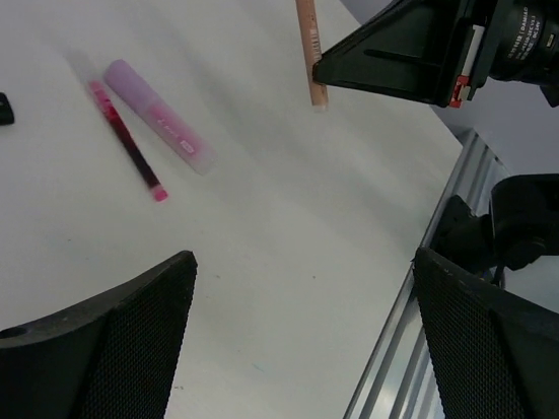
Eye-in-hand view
the orange pen approach depth from the fingertips - 154 millimetres.
left or right from the gripper to the purple cap - Left.
the purple cap z distance from camera - 328 millimetres.
